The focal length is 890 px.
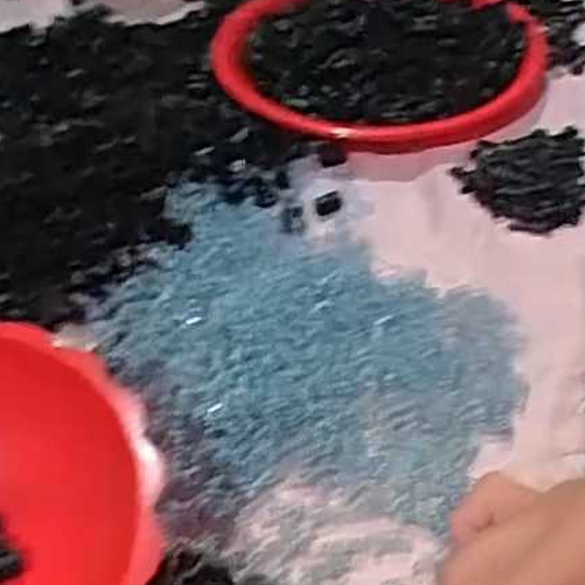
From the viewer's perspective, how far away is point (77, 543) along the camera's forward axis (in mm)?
419

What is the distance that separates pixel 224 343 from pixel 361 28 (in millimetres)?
327

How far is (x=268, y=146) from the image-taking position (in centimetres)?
64.8

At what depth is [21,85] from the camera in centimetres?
73.2

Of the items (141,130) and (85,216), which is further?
(141,130)

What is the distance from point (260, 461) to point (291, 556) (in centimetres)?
5.4

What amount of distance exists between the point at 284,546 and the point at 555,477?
14.0 cm

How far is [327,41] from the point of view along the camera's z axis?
0.695 meters

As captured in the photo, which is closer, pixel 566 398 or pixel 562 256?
pixel 566 398

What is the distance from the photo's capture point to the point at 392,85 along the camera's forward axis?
26.38 inches

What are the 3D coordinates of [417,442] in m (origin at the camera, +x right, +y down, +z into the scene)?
(0.066, 0.078, 0.459)

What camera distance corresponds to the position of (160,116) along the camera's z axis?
657mm

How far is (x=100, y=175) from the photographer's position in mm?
589

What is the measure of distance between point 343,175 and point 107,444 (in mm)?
293

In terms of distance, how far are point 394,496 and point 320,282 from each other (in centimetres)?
15.5

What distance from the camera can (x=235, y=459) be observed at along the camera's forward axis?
1.484ft

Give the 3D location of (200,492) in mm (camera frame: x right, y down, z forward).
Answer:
(-45, 99, 439)

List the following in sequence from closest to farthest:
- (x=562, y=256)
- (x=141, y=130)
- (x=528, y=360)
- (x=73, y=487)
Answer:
(x=73, y=487) < (x=528, y=360) < (x=562, y=256) < (x=141, y=130)

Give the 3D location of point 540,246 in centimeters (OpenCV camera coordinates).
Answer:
(15.8, -2.9, 55.6)

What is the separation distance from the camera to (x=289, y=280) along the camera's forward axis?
542 mm

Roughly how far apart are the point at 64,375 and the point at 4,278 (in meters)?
0.148

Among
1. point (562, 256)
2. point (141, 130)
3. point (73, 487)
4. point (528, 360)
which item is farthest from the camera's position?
point (141, 130)

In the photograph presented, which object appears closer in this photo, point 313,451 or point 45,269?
point 313,451
